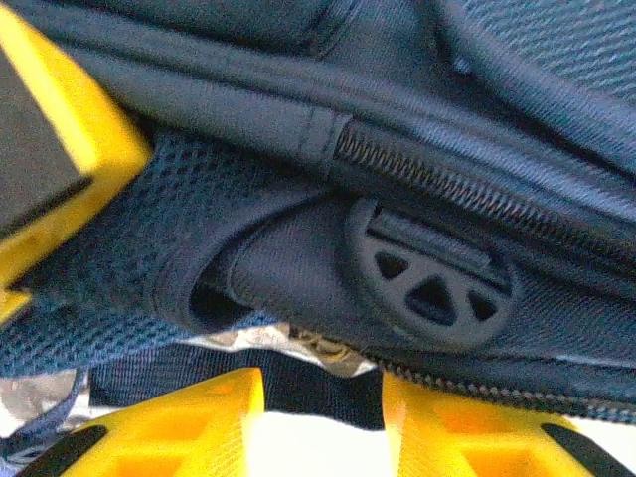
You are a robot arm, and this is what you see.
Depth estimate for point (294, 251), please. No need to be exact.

0.07 m

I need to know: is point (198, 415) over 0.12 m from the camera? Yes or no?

No

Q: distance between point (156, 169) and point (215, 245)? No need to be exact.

0.02 m

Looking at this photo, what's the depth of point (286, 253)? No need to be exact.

0.07 m

